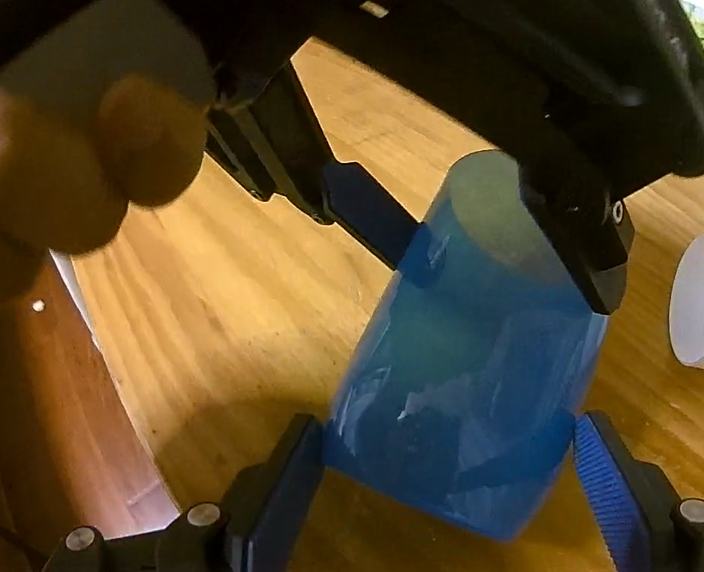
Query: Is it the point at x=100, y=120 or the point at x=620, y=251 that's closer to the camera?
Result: The point at x=100, y=120
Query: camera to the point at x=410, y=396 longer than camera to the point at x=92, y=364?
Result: No
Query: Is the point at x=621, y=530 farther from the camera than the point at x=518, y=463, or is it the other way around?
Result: The point at x=518, y=463
